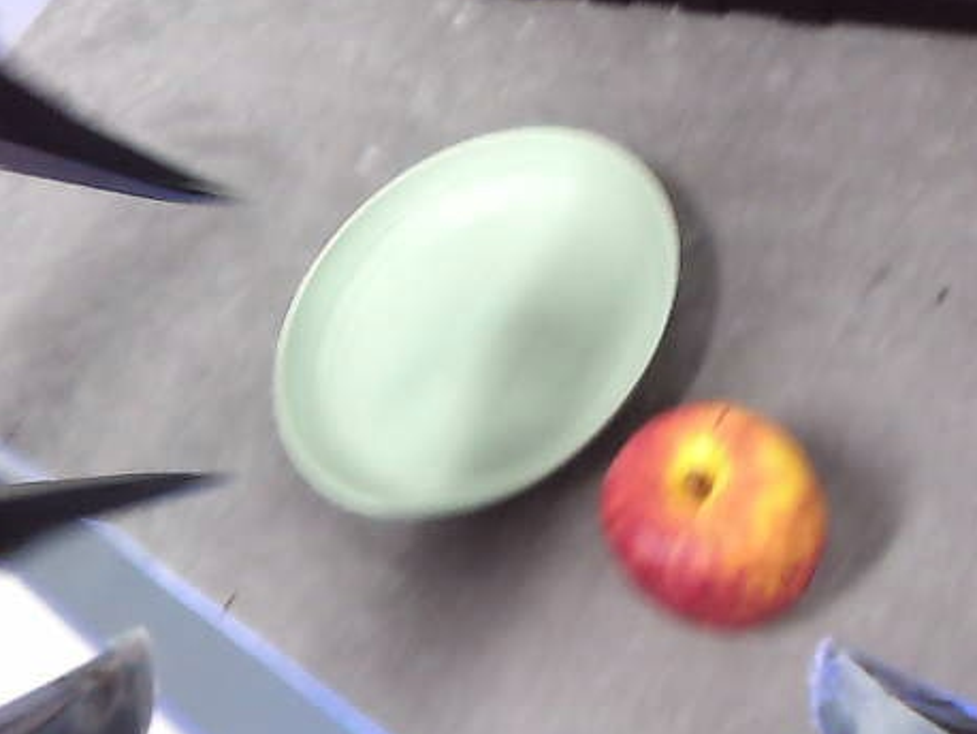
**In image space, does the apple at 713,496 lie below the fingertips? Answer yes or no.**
no

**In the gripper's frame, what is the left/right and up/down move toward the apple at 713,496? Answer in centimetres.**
7.1 cm right, 4.2 cm down

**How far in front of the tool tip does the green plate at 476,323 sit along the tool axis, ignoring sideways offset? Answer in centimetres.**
~34.2 cm

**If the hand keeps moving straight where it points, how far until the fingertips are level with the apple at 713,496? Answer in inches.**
~6.5 in

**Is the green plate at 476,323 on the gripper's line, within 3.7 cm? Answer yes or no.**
yes

